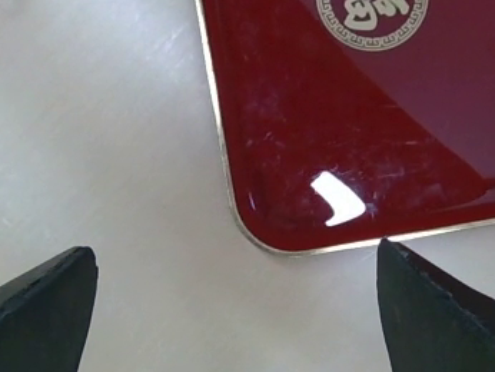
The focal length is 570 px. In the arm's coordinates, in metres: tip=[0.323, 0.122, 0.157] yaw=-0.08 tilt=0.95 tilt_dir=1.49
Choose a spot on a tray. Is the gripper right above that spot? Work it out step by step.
Tray: at (438, 109)
Where the gripper would land: (245, 242)
Gap right in the picture: about 0.095 m
Gap up in the picture: about 0.064 m
Picture right, in the arm's axes = (cos(yaw), sin(yaw)) = (cos(-0.08), sin(-0.08)) = (0.997, -0.080)
Picture up, in the arm's axes = (-sin(yaw), cos(yaw)) = (0.080, 0.997)
Move = gap right * picture right + gap up * picture up = 0.095 * (0.997, -0.080) + 0.064 * (0.080, 0.997) = (0.100, 0.056) m
New position = tip + move = (0.323, 0.122) + (0.100, 0.056) = (0.423, 0.178) m
Distance to move = sqrt(0.100^2 + 0.056^2) = 0.115 m
Lined up (within 0.02 m)? 0.115 >= 0.02, so no
